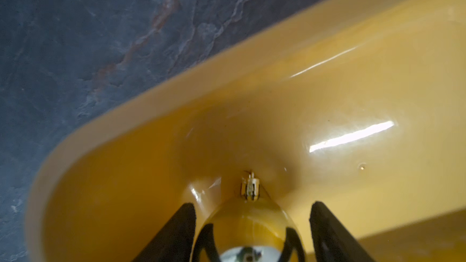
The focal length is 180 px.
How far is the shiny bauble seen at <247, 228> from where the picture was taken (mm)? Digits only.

72

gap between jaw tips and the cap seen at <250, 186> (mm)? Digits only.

18

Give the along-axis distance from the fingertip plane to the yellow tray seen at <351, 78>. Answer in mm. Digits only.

32

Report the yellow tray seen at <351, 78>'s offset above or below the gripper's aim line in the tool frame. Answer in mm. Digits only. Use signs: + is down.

-59

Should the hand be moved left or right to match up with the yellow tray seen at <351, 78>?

right

